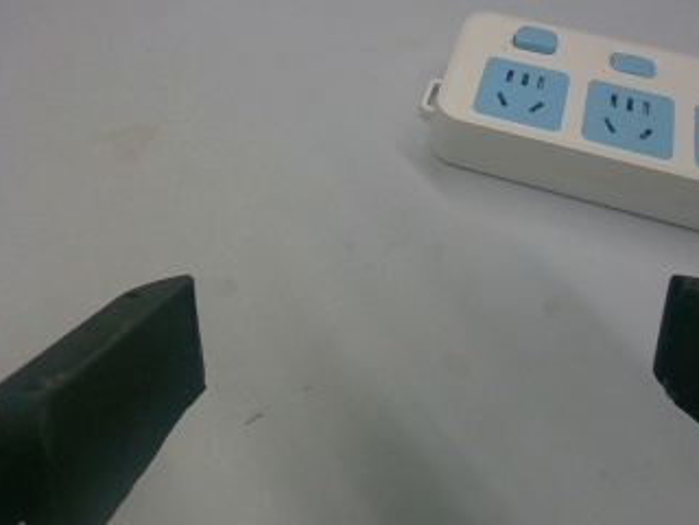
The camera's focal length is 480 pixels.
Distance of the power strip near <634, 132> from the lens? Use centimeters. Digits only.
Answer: 17.3
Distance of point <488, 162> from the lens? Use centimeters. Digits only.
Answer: 19.3
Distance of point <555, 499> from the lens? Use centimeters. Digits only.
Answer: 14.2
